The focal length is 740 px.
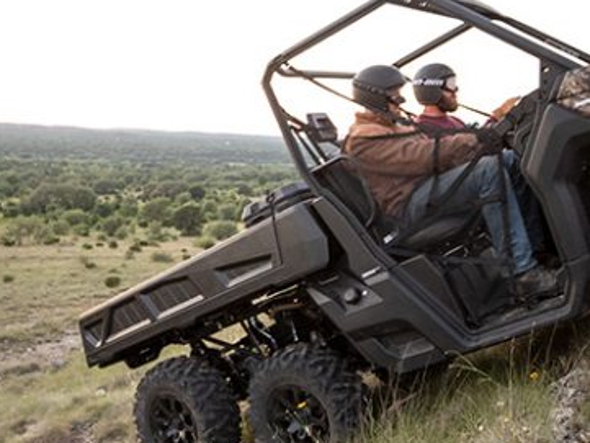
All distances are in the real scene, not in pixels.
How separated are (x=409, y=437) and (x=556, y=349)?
1.17 meters

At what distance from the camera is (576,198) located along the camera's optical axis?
3.74 metres

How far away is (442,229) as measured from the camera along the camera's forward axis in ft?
14.5

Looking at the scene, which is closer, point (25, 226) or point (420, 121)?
point (420, 121)

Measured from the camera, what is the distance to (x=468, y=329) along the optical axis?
4.25 m

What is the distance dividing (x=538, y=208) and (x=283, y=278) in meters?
1.62

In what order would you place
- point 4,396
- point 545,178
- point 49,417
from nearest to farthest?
point 545,178 < point 49,417 < point 4,396

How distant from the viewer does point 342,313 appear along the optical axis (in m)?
4.55

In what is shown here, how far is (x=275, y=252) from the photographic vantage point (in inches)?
185

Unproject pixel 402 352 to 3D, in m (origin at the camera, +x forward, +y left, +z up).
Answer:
(4.44, -0.65, -0.79)

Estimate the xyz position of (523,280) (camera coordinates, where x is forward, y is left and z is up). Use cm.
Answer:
(425, -135, -35)

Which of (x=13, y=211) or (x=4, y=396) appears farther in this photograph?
(x=13, y=211)

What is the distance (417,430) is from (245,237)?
165 centimetres

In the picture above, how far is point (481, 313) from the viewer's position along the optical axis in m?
4.36

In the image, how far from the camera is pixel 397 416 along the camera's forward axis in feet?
14.7

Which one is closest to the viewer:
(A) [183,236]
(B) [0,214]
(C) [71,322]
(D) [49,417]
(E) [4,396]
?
(D) [49,417]

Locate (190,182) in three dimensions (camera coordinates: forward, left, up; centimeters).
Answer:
(7103, 961, 375)

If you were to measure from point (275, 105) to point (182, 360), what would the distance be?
6.87ft

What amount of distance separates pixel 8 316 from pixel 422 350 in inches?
760

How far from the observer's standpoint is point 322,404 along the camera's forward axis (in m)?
4.58

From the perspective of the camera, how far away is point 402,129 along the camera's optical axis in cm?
433

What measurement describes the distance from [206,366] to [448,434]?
2175 millimetres

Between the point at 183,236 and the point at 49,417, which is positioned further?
the point at 183,236
